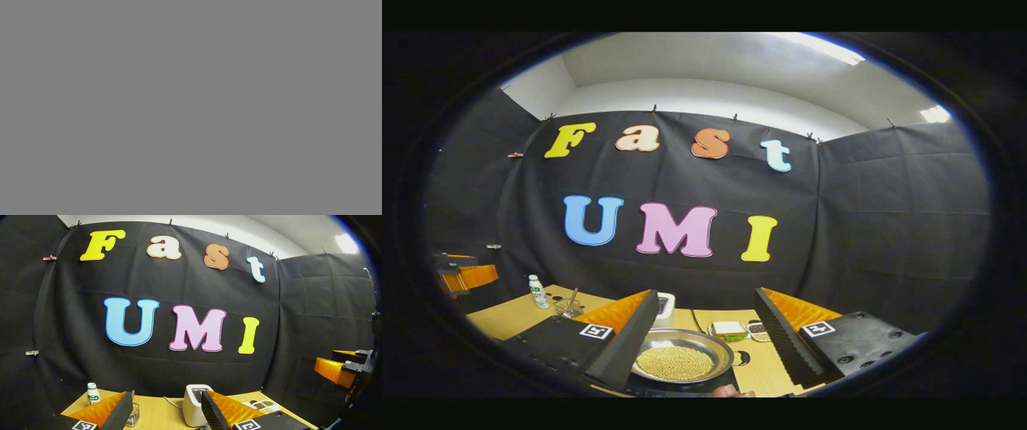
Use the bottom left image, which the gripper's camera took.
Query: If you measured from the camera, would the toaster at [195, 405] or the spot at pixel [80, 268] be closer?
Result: The toaster at [195, 405]
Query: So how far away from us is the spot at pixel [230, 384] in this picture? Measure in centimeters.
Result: About 99.6 centimeters
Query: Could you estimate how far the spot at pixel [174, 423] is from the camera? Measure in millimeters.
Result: About 499 millimeters
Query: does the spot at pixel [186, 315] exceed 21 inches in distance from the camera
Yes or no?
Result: Yes
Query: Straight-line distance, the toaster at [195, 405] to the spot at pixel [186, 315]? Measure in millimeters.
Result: About 599 millimeters
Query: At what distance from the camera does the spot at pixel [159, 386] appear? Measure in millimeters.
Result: About 846 millimeters
